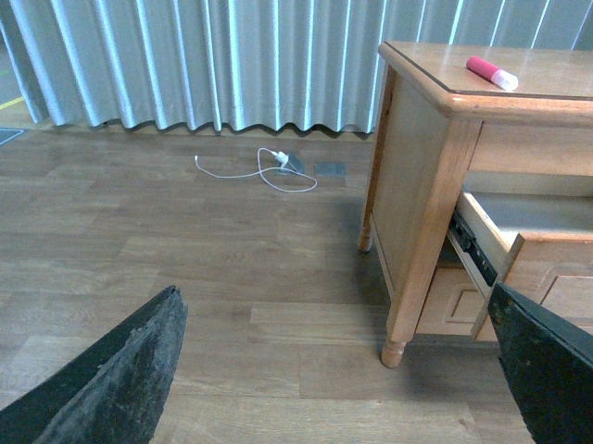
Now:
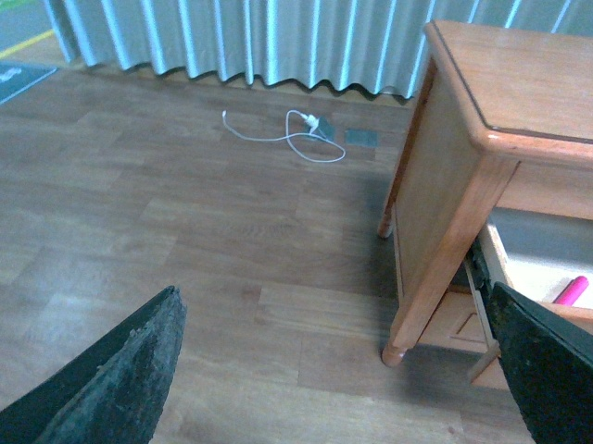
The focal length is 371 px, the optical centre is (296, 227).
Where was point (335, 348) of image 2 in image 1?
[333, 357]
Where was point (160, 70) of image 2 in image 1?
[130, 125]
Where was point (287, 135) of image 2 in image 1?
[260, 170]
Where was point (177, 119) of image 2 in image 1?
[150, 166]
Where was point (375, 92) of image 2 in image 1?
[338, 129]
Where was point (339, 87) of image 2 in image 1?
[303, 128]
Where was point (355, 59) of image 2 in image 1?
[315, 102]
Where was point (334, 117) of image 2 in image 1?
[301, 153]
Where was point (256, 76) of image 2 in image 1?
[223, 124]
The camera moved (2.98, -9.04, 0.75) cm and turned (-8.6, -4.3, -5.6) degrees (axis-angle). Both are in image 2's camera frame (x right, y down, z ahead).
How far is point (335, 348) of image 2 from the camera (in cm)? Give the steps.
Match in image 1: (333, 357)
Lens distortion: small
With the camera's turn undone = (333, 357) rotated by (8.6, 4.3, 5.6) degrees = (349, 302)
Shift in y = 302 − 348 = -46 px
Pixels from centre = 302 − 227 = 75 px
Depth = (focal length × move down − pixels from centre × move ahead) / shift = (371 × (-9.04) − 75 × 0.75) / (-46) = (-3353.84 − 56.25) / (-46) = -3410.09 / (-46) = 74.1 cm
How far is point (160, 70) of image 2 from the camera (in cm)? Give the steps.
Match in image 1: (130, 125)
Lens distortion: small
With the camera's turn undone = (130, 125) rotated by (8.6, 4.3, 5.6) degrees = (168, 51)
Shift in y = 51 − 70 = -19 px
Pixels from centre = 51 − 227 = -176 px
Depth = (focal length × move down − pixels from centre × move ahead) / shift = (371 × (-9.04) − (-176) × 0.75) / (-19) = (-3353.84 − (-132)) / (-19) = -3221.84 / (-19) = 169.6 cm
